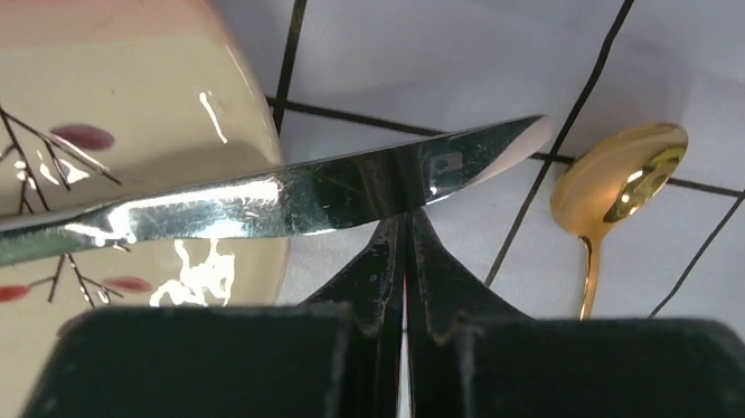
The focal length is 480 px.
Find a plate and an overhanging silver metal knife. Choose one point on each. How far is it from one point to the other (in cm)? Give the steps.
Plate: pixel (98, 104), depth ~ 11.1 cm
Overhanging silver metal knife: pixel (326, 196), depth ~ 12.3 cm
Offset across the image ~ 5.5 cm
Depth offset = 12.3 - 11.1 = 1.2 cm
Distance = sqrt(offset across the image**2 + depth offset**2) = sqrt(5.5**2 + 1.2**2) = 5.6 cm
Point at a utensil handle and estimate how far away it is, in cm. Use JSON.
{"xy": [593, 247], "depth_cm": 16.7}
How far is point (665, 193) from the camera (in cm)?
16.6
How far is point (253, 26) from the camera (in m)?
0.11
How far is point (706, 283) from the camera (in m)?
0.20
